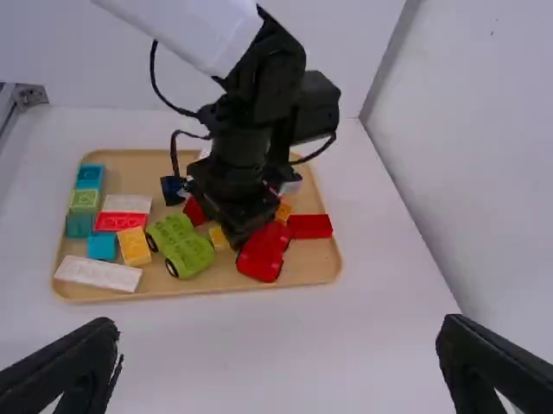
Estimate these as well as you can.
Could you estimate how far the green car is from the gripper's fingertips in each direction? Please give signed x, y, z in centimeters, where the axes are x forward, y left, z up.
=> (34.8, 11.7, -2.1)
